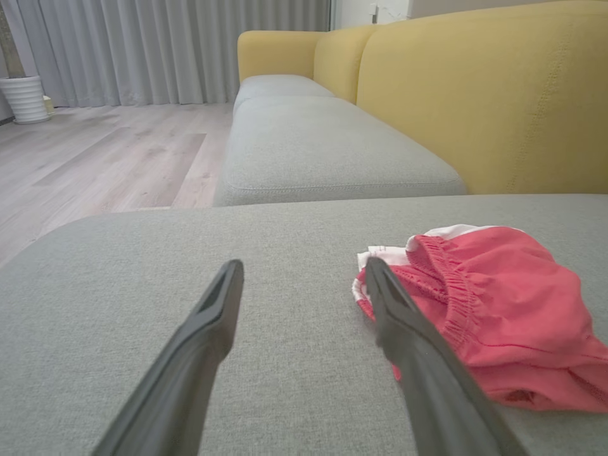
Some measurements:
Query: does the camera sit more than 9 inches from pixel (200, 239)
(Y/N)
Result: Y
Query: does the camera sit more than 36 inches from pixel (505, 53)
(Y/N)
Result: N
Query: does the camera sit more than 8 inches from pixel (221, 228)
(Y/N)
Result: Y
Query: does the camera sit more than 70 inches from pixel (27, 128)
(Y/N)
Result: Y
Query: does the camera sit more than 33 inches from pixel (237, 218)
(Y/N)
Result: N
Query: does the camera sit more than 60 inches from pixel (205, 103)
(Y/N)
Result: Y
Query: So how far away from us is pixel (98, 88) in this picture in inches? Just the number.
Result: 129.8
